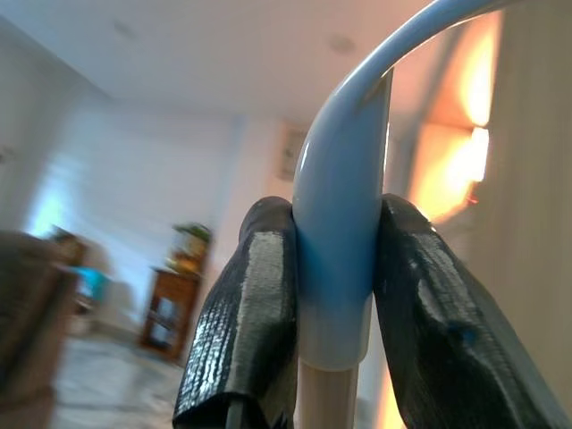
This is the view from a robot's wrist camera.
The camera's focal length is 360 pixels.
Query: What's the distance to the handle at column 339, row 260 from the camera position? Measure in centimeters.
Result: Maybe 8.5 cm.
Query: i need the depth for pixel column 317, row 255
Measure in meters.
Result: The depth is 0.084 m.
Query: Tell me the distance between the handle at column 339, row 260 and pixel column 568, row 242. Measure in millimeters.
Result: About 985 mm.
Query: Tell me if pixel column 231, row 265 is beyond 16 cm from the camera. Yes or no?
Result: no
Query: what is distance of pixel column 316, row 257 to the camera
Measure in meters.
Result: Depth: 0.085 m.
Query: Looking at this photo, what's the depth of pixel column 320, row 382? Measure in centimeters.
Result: Pixel column 320, row 382 sits about 10.2 cm away.
